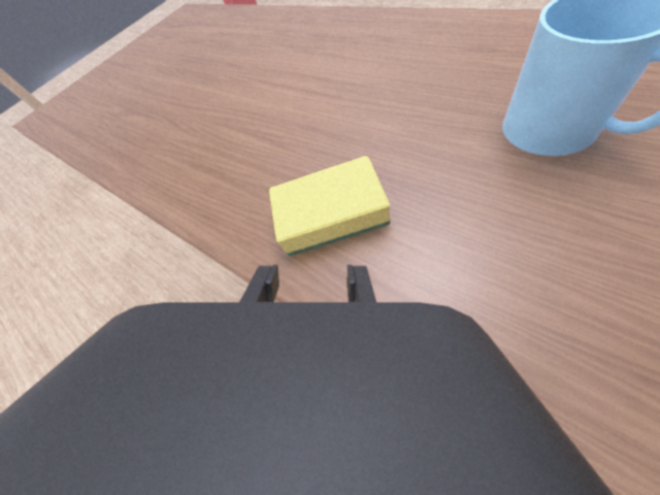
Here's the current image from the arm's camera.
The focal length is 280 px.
Tell me how far into the scene the sponge at (328, 206) sits, measured from the camera. The sponge at (328, 206) sits about 27.3cm away.
Which one is closer to the lens, the point at (477, 92) or the mug at (582, 73), in this image? The closer one is the mug at (582, 73).
Estimate how far from the lens the point at (411, 267) is. Looks like 25.8cm.
I'm wondering how far the sponge at (328, 206) is from the mug at (582, 73). About 22.8cm, straight-line.
Can you see whether the point at (451, 15) or the point at (100, 69) is farther from the camera? The point at (100, 69) is the more distant one.
Looking at this photo, would you say the point at (161, 154) is nearer to the camera than the point at (337, 129)? Nope
What's the range from the camera to the point at (393, 19)? About 49.7cm.
What's the length of the vector from the point at (477, 92) to the point at (411, 267)? They're about 26.2cm apart.
